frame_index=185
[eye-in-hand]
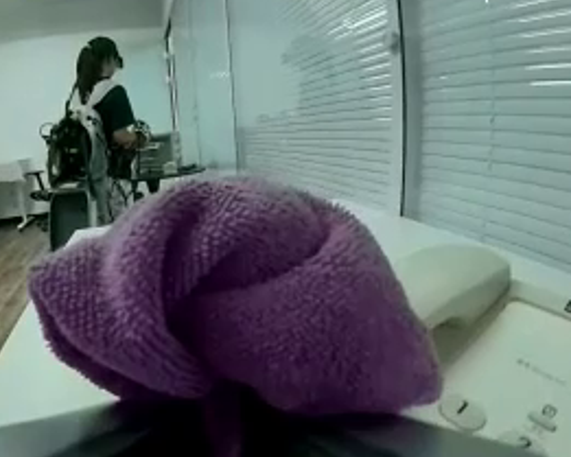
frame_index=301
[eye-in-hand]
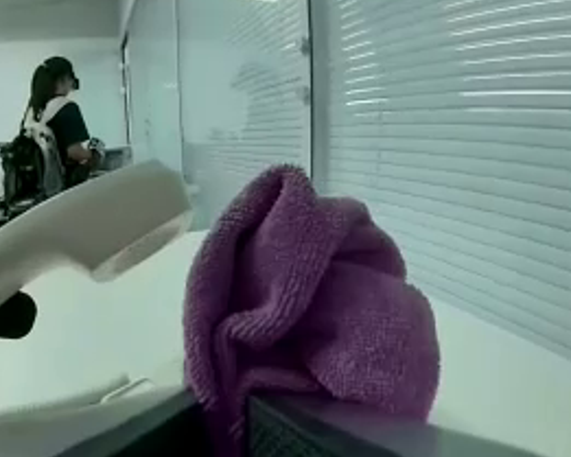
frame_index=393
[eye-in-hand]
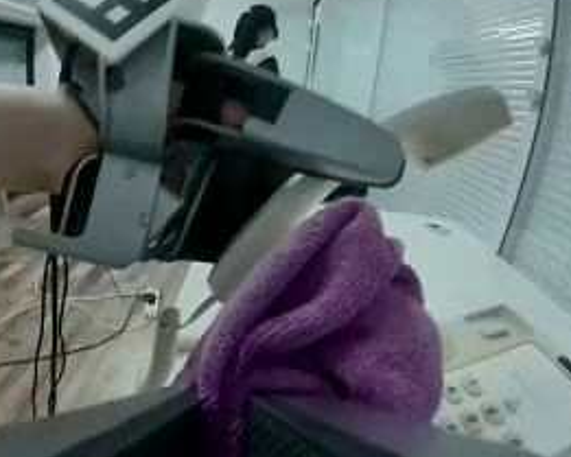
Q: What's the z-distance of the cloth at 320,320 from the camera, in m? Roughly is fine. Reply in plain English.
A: I'd say 0.1 metres.
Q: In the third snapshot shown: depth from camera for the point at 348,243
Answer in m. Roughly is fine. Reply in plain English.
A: Its depth is about 0.1 metres.
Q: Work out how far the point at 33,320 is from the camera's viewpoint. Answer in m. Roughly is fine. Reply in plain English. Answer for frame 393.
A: 1.3 metres or so.
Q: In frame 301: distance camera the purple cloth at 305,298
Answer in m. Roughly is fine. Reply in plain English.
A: Roughly 0.1 metres from the viewpoint.
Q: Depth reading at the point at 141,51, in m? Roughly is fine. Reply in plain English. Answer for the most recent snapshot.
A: It's roughly 0.1 metres from the lens.
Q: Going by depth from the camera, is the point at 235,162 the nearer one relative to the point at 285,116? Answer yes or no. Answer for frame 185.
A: no
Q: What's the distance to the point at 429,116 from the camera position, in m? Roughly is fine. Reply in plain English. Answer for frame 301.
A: The camera is 0.5 metres from the point at 429,116.
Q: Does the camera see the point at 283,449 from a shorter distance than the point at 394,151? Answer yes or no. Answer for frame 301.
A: yes
